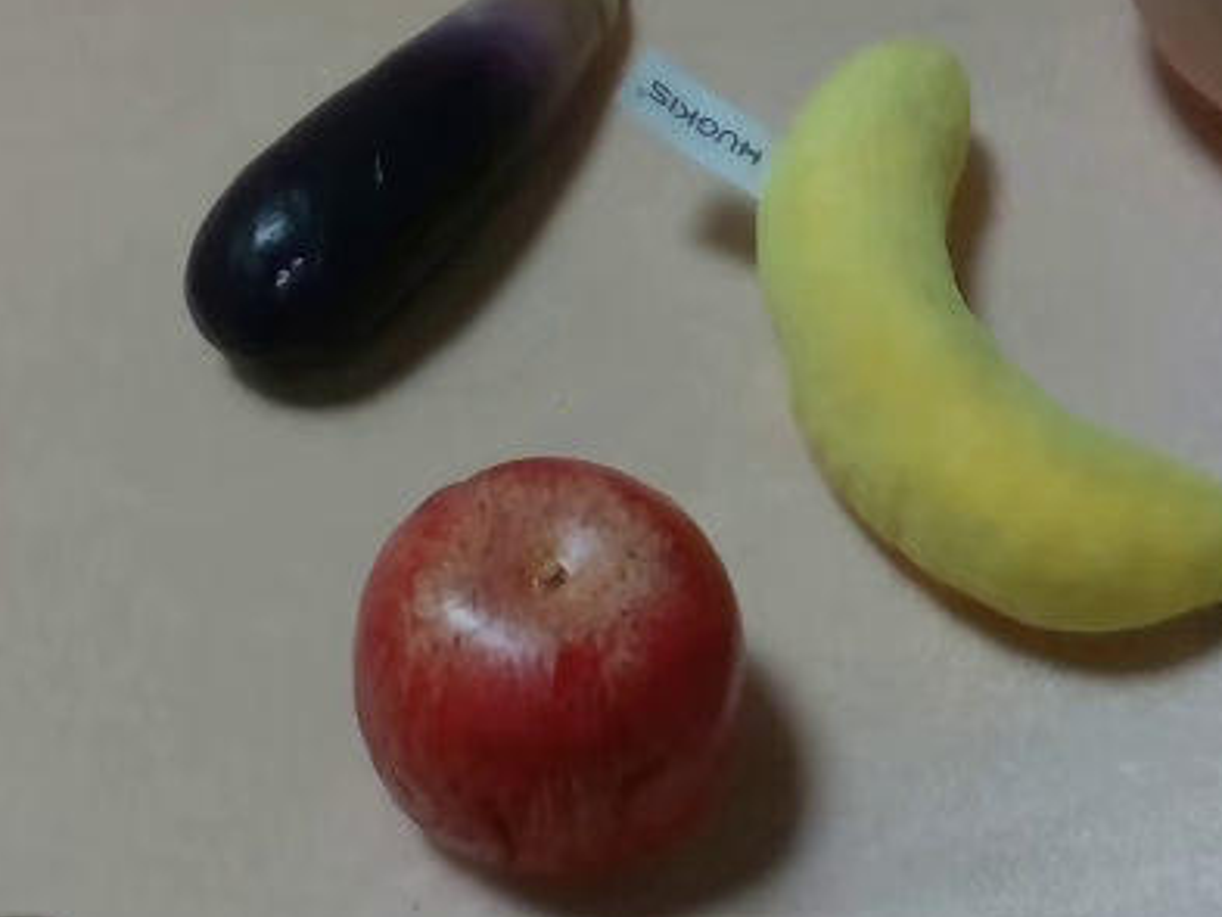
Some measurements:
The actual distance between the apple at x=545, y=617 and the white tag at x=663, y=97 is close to 162 mm.
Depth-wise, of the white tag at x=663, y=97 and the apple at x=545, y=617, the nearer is the apple.
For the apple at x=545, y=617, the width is 69 mm.
